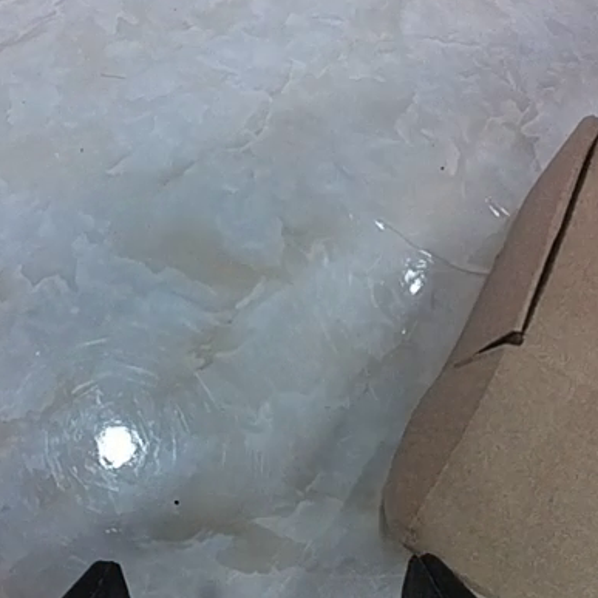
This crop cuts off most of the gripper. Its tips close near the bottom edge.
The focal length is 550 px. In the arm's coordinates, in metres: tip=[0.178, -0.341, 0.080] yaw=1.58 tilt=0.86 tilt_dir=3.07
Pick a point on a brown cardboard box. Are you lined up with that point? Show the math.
Brown cardboard box: at (570, 468)
Spot straight below the gripper: (244, 564)
Gap right in the image ≈ 0.079 m
Gap up in the image ≈ 0.019 m
Image right, in the arm's axes = (cos(yaw), sin(yaw)) = (cos(1.58), sin(1.58)) = (-0.009, 1.000)
Image up, in the arm's axes = (-sin(yaw), cos(yaw)) = (-1.000, -0.009)
Move = gap right × image right + gap up × image up = 0.079 × (-0.009, 1.000) + 0.019 × (-1.000, -0.009) = (-0.020, 0.079) m
Target = tip + move = (0.178, -0.341) + (-0.020, 0.079) = (0.158, -0.262) m
Distance to move = √((-0.020)² + 0.079²) = 0.081 m
Lined up (within 0.02 m)? 0.081 ≥ 0.02, so no
